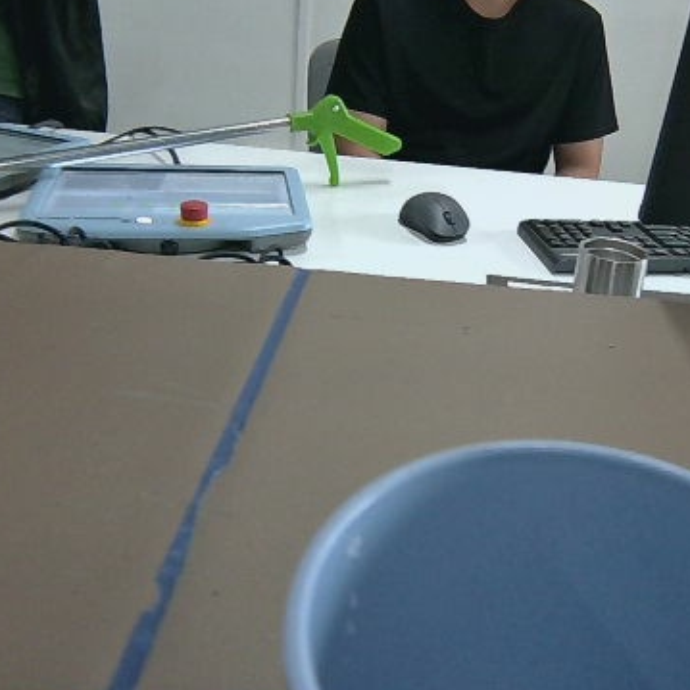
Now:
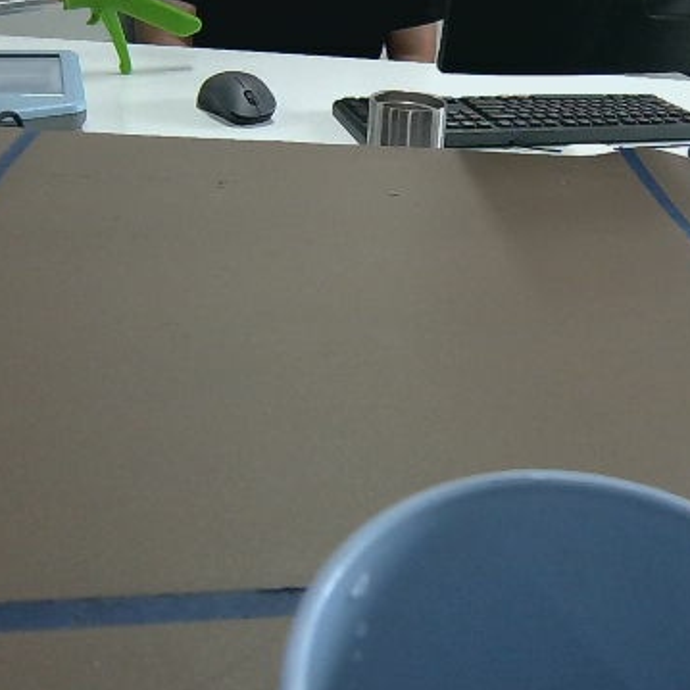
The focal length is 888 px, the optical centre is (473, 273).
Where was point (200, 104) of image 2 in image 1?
[402, 221]
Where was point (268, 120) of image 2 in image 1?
[462, 238]
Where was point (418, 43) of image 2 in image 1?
[585, 157]
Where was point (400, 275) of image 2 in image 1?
[630, 432]
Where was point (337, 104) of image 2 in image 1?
[522, 225]
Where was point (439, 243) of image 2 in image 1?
[658, 400]
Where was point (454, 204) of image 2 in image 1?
[665, 359]
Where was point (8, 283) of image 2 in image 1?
[321, 422]
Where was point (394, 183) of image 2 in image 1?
[610, 334]
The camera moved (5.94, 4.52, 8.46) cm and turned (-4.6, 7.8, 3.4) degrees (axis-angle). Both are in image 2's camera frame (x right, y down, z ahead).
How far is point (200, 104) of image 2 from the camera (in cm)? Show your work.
In image 1: (402, 221)
Lens distortion: small
Without the rotation = (402, 221) rotated by (4.6, -7.8, -3.4) degrees = (272, 155)
Disparity in x = 272 − 200 = 72 px
Pixels from centre = 272 − 473 = -201 px
Depth = (focal length × move right − pixels from centre × move ahead) / disparity = (888 × 5.94 − (-201) × 8.46) / 72 = (5274.72 − (-1700.46)) / 72 = 6975.18 / 72 = 96.9 cm
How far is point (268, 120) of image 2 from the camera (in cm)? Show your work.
In image 1: (462, 238)
Lens distortion: small
Without the rotation = (462, 238) rotated by (4.6, -7.8, -3.4) degrees = (335, 170)
Disparity in x = 335 − 268 = 67 px
Pixels from centre = 335 − 473 = -138 px
Depth = (focal length × move right − pixels from centre × move ahead) / disparity = (888 × 5.94 − (-138) × 8.46) / 67 = (5274.72 − (-1167.48)) / 67 = 6442.2 / 67 = 96.2 cm
